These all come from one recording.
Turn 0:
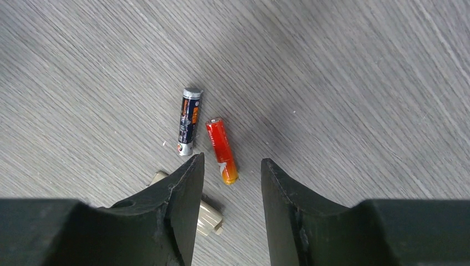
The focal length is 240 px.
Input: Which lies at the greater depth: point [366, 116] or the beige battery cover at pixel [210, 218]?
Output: the beige battery cover at pixel [210, 218]
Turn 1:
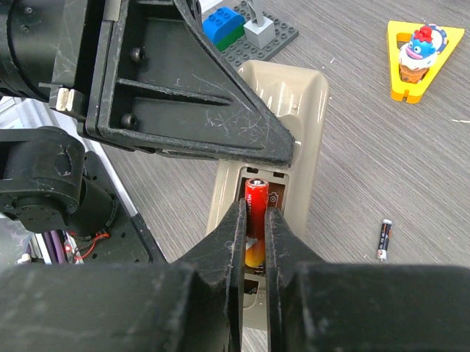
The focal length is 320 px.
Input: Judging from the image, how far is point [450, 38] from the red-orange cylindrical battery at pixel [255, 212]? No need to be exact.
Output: about 418 millimetres
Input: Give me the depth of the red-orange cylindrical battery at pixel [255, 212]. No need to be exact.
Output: about 135 millimetres
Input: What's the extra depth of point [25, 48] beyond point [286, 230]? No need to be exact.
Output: about 46 millimetres
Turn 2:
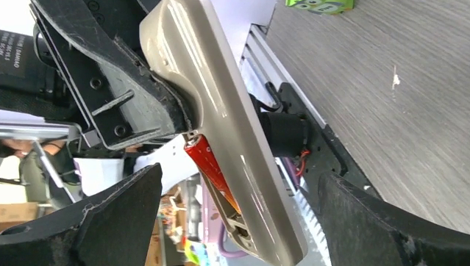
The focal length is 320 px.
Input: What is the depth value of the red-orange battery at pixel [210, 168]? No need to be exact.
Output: about 139 millimetres
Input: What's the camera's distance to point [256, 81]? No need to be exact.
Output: about 621 millimetres
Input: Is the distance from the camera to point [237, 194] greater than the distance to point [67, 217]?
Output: yep
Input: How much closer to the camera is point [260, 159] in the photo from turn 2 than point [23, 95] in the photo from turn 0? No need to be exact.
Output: 20 millimetres
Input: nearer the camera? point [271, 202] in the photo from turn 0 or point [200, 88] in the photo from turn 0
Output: point [271, 202] in the photo from turn 0
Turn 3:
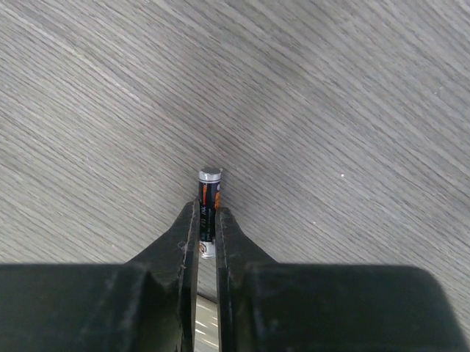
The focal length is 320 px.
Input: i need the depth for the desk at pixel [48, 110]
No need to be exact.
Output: about 136 millimetres
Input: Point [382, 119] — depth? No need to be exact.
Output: about 142 millimetres
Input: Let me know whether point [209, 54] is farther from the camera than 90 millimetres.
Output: yep
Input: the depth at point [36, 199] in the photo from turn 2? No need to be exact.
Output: about 3965 millimetres
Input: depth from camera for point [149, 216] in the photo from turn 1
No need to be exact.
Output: about 402 millimetres
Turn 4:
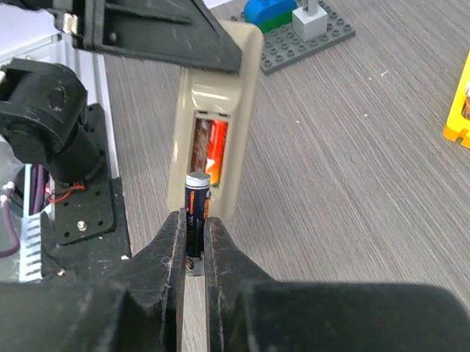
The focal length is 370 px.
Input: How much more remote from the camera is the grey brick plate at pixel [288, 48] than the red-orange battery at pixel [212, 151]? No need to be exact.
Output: about 242 millimetres
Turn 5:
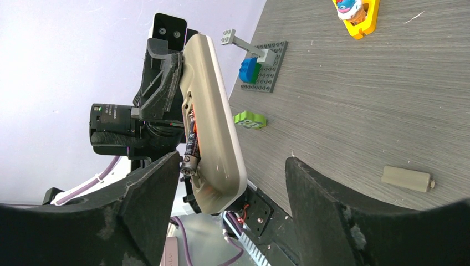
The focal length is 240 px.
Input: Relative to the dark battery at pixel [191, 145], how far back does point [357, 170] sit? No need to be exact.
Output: about 212 millimetres
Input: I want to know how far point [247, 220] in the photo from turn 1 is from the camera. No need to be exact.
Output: about 135 millimetres
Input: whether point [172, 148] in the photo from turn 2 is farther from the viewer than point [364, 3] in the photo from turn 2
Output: yep
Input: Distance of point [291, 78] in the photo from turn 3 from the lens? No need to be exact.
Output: about 136 millimetres
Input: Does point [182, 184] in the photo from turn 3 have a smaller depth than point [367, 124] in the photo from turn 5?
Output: yep
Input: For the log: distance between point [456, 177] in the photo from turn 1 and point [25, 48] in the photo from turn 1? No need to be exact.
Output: about 383 millimetres
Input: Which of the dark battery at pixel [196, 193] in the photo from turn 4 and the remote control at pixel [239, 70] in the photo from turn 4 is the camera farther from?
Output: the remote control
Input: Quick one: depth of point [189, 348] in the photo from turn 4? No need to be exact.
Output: about 316 millimetres
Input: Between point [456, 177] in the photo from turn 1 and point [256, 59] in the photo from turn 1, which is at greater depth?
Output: point [256, 59] in the photo from turn 1
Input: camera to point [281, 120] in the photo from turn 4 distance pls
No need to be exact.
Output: about 432 millimetres
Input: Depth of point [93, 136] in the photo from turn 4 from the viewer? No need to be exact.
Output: about 456 millimetres
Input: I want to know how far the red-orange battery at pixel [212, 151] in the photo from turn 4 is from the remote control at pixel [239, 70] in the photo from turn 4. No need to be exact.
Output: about 53 millimetres
